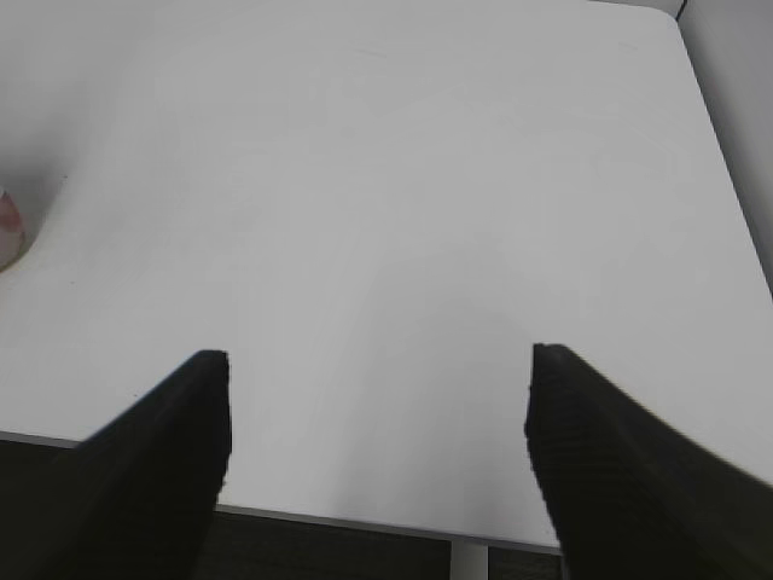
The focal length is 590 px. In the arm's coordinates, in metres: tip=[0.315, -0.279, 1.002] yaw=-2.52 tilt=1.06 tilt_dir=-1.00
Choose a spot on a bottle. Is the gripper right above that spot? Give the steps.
Bottle: pixel (12, 228)
Where the gripper would land: below the picture
Gap right in the picture ≈ -0.223 m
Gap up in the picture ≈ 0.210 m
Picture right, in the arm's axes = (cos(yaw), sin(yaw)) = (cos(-2.52), sin(-2.52)) = (-0.813, -0.582)
Picture up, in the arm's axes = (-sin(yaw), cos(yaw)) = (0.582, -0.813)
Move = gap right × picture right + gap up × picture up = -0.223 × (-0.813, -0.582) + 0.210 × (0.582, -0.813) = (0.304, -0.041) m
New position = tip + move = (0.315, -0.279) + (0.304, -0.041) = (0.619, -0.320) m
Distance to move = √(0.304² + (-0.041)²) = 0.307 m
Lined up (within 0.02 m)? 0.307 ≥ 0.02, so no
